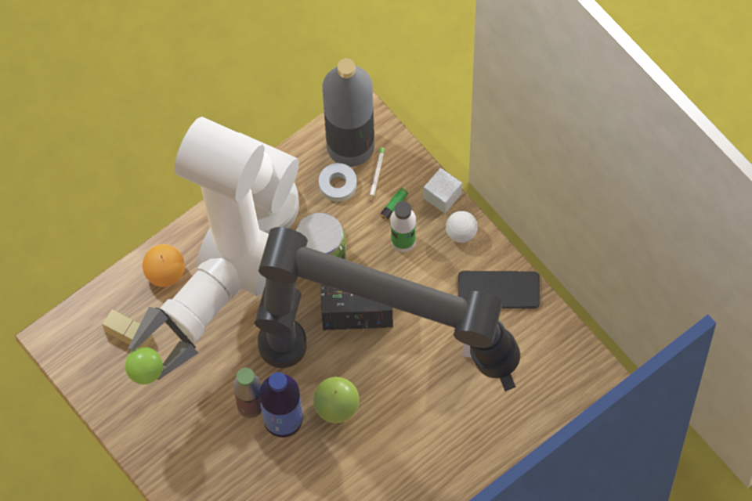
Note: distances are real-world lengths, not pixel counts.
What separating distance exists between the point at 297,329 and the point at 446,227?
32.8cm

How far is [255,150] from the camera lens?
4.423 metres

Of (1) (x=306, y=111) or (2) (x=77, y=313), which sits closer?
(2) (x=77, y=313)

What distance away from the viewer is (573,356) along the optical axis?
15.511 ft

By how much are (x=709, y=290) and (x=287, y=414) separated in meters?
0.882

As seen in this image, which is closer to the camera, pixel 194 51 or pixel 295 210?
pixel 295 210

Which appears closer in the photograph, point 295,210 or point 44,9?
point 295,210

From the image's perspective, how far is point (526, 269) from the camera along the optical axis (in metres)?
4.795

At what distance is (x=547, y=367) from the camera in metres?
4.720

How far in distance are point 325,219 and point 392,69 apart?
3.988 ft

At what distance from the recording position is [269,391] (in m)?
4.537

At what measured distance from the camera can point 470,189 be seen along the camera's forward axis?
576.6 cm

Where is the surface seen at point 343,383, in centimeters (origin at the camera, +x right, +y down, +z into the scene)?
(-5.6, 23.0, 464.1)

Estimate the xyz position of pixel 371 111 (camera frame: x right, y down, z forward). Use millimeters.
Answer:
(-8, -245, 4740)

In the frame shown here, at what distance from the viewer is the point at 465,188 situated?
18.922ft

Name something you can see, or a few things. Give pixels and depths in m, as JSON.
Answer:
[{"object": "battery", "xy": [392, 203], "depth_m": 4.831}, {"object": "bottle", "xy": [247, 393], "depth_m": 4.590}]

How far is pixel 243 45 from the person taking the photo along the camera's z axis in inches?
232.84

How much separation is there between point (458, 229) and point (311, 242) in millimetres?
269
